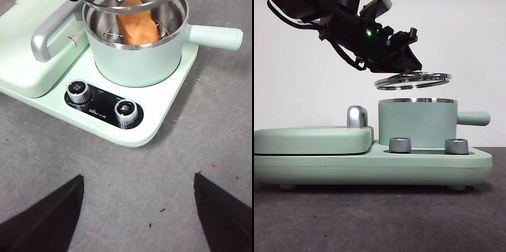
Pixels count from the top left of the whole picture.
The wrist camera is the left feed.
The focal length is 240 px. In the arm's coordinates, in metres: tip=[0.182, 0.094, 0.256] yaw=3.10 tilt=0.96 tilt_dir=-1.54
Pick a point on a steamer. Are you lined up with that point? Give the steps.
Steamer: at (139, 58)
Spot straight below the gripper: (153, 245)
Error right in the image ≈ -0.011 m
Error up in the image ≈ 0.218 m
Image right, in the arm's axes = (cos(yaw), sin(yaw)) = (cos(3.10), sin(3.10)) = (-0.999, 0.042)
Image up, in the arm's axes = (-sin(yaw), cos(yaw)) = (-0.042, -0.999)
Move = error right × image right + error up × image up = -0.011 × (-0.999, 0.042) + 0.218 × (-0.042, -0.999) = (0.002, -0.218) m
Target = tip + move = (0.182, 0.094) + (0.002, -0.218) = (0.184, -0.124) m
Distance to move = √(0.002² + (-0.218)²) = 0.218 m
Lined up (within 0.02 m)? 0.218 ≥ 0.02, so no
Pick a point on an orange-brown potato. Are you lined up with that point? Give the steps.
Orange-brown potato: at (135, 25)
Spot straight below the gripper: (153, 245)
Error right in the image ≈ -0.016 m
Error up in the image ≈ 0.268 m
Image right, in the arm's axes = (cos(yaw), sin(yaw)) = (cos(3.10), sin(3.10)) = (-0.999, 0.042)
Image up, in the arm's axes = (-sin(yaw), cos(yaw)) = (-0.042, -0.999)
Move = error right × image right + error up × image up = -0.016 × (-0.999, 0.042) + 0.268 × (-0.042, -0.999) = (0.005, -0.268) m
Target = tip + move = (0.182, 0.094) + (0.005, -0.268) = (0.187, -0.174) m
Distance to move = √(0.005² + (-0.268)²) = 0.268 m
Lined up (within 0.02 m)? 0.268 ≥ 0.02, so no
